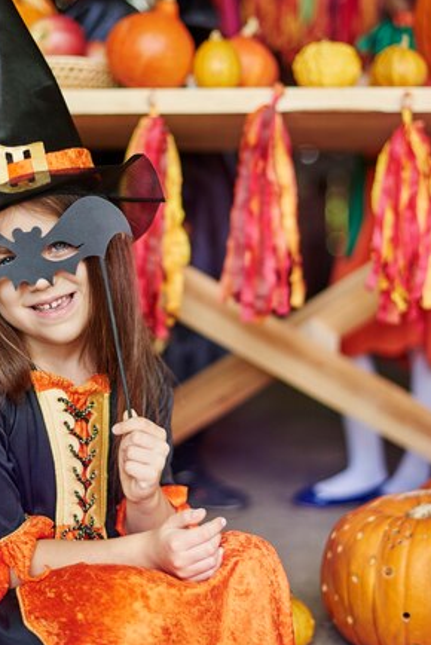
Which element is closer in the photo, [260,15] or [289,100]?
[289,100]

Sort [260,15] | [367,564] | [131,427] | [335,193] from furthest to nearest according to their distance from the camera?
[335,193], [260,15], [367,564], [131,427]

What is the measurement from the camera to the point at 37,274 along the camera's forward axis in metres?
1.66

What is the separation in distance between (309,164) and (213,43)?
7381mm

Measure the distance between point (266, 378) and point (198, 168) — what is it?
30.5 inches

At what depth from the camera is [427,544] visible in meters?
2.23

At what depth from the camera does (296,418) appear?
183 inches

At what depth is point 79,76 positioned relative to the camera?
2522 mm

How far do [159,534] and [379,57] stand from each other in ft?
4.88

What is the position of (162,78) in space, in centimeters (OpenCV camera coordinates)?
(-13, -59, 253)

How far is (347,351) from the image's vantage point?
132 inches

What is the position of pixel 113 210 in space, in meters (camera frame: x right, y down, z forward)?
(-0.16, -0.18, 1.67)

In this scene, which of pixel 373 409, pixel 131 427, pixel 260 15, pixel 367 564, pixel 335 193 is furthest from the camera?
pixel 335 193

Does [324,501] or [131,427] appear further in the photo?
[324,501]

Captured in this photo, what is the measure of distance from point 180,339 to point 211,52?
1174 mm

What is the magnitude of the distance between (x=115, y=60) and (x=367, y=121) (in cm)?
64

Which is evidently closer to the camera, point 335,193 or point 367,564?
point 367,564

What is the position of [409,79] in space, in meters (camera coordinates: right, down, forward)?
(0.47, -0.59, 2.54)

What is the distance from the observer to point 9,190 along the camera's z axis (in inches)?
64.4

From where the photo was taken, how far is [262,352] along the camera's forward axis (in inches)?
120

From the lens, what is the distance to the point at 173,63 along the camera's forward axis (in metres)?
2.52

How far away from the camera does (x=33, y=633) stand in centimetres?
156

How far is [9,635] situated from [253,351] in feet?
5.09
